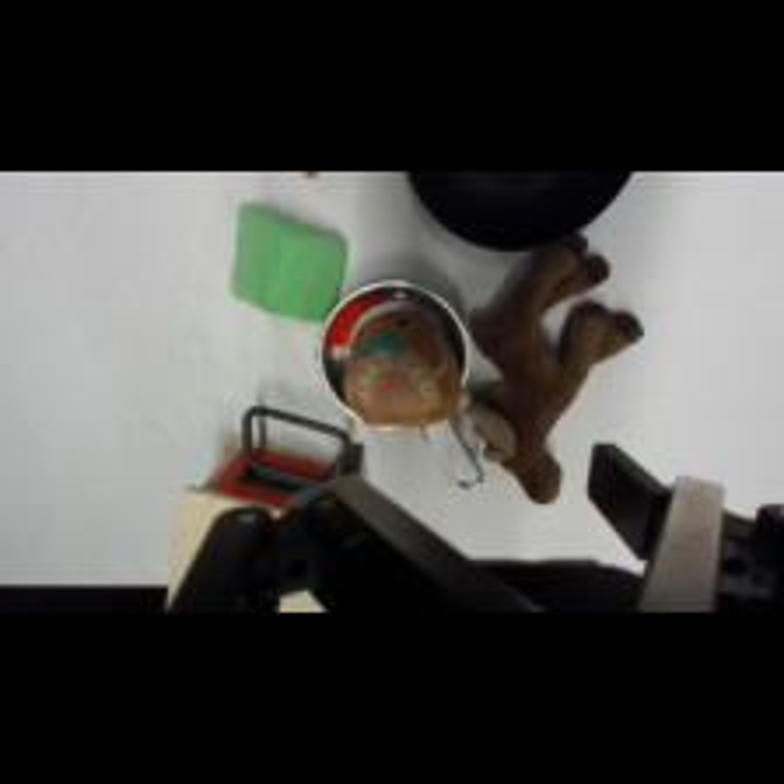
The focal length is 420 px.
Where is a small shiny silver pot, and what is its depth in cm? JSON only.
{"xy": [442, 316], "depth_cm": 37.4}
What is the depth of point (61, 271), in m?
0.403
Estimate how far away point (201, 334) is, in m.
0.419
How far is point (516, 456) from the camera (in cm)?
40.2
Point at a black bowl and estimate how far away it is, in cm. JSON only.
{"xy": [516, 204], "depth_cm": 35.9}
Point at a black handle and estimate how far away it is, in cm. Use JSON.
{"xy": [288, 446], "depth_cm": 45.7}
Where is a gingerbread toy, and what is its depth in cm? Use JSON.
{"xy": [400, 376], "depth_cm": 33.7}
